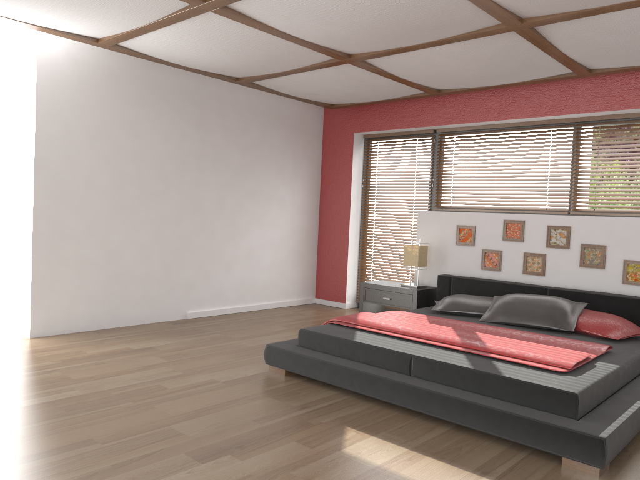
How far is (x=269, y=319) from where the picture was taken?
5777 mm

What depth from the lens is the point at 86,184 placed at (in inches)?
187

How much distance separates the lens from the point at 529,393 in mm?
2763

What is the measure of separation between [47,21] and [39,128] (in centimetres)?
94

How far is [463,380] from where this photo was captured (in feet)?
9.86

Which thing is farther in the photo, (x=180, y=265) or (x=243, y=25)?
(x=180, y=265)

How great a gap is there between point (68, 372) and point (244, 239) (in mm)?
2727

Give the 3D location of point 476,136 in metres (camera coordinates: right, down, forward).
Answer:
(1.61, -1.07, 5.71)

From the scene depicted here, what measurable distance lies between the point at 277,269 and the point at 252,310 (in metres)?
0.58

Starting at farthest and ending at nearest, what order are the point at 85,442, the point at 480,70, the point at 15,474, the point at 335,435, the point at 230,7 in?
1. the point at 480,70
2. the point at 230,7
3. the point at 335,435
4. the point at 85,442
5. the point at 15,474

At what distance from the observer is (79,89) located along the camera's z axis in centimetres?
465

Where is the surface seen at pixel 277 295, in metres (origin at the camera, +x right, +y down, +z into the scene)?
(-0.50, 0.65, 6.50)

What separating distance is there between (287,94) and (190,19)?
221 cm

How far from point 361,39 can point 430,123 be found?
7.30 ft

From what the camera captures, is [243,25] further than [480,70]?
No

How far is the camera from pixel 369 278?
6638mm

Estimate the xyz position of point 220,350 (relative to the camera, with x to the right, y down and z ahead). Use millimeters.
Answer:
(-786, 870, 4372)

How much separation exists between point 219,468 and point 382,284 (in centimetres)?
360

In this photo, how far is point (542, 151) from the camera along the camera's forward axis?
17.5 feet

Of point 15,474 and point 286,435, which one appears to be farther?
point 286,435

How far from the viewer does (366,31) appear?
144 inches

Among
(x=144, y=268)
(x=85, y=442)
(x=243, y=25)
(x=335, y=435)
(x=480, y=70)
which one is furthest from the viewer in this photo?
(x=144, y=268)

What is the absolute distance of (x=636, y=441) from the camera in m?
2.88
